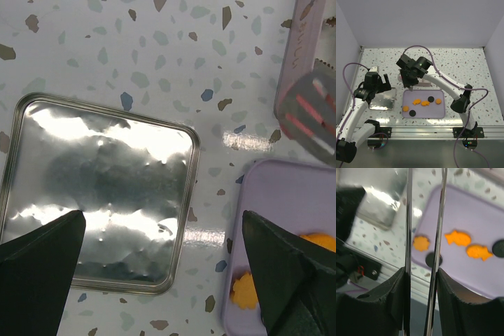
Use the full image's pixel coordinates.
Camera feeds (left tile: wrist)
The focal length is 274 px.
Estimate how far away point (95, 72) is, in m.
0.278
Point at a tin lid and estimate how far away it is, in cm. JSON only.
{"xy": [99, 189], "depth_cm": 28.3}
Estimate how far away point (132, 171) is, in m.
0.289
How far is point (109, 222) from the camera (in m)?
0.287
